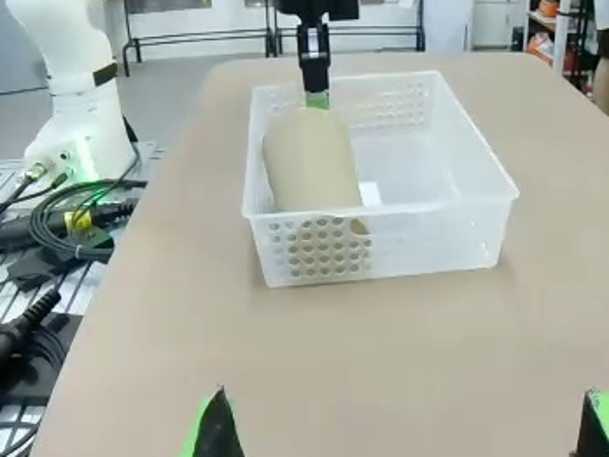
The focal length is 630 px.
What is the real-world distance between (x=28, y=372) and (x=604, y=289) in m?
0.572

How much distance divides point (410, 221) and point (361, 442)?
17.3 cm

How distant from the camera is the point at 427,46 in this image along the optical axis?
4.033 m

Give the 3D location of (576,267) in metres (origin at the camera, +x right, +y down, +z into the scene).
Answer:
(0.228, 0.033, 0.500)

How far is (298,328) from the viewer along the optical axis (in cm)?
46.3

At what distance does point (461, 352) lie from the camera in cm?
42.5

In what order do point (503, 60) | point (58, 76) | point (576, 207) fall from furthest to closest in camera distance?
point (503, 60) → point (58, 76) → point (576, 207)

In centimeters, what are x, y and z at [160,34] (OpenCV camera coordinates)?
(-97.7, -125.9, 398.9)

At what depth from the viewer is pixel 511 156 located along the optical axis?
0.697 m

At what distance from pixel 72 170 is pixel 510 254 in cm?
70.3

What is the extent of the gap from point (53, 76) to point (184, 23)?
10.737 ft

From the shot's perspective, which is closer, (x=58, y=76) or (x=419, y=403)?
(x=419, y=403)

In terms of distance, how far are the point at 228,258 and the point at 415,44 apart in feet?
12.486

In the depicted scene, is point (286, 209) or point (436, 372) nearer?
point (436, 372)

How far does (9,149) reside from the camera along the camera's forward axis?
119.46 inches

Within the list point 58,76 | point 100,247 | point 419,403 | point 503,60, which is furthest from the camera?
point 503,60

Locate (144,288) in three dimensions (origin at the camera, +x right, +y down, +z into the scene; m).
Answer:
(-0.135, 0.049, 0.520)

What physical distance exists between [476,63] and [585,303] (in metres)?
0.666

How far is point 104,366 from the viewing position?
439 mm

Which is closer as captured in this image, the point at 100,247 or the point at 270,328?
the point at 270,328

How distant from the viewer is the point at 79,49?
0.885m

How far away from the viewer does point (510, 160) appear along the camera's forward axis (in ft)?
2.248

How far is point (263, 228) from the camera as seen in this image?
0.464 meters
